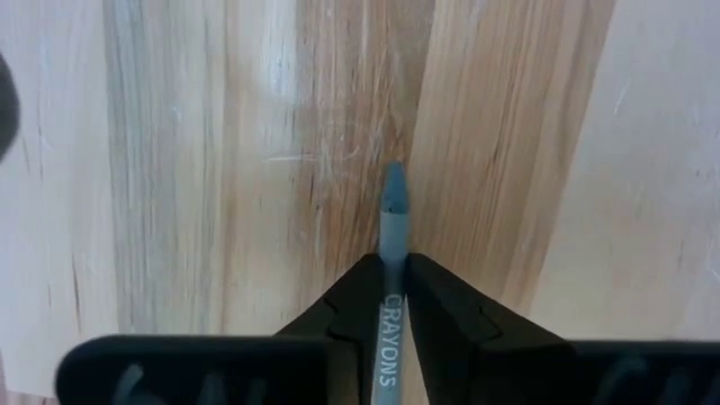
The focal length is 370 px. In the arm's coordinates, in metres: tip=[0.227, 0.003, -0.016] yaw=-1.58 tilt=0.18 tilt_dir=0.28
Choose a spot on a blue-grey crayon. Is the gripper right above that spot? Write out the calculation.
Blue-grey crayon: at (393, 213)
Spot straight below the gripper: (396, 269)
Error right in the picture ≈ -0.001 m
Error up in the picture ≈ 0.018 m
Picture right, in the arm's axes = (cos(yaw), sin(yaw)) = (cos(-1.58), sin(-1.58)) = (-0.009, -1.000)
Picture up, in the arm's axes = (-sin(yaw), cos(yaw)) = (1.000, -0.009)
Move = error right · picture right + error up · picture up = -0.001 · (-0.009, -1.000) + 0.018 · (1.000, -0.009) = (0.018, 0.001) m
Target = tip + move = (0.227, 0.003) + (0.018, 0.001) = (0.245, 0.004) m
Distance to move = √(0.018² + 0.001²) = 0.018 m
Lined up (within 0.02 m)? 0.018 < 0.02, so yes
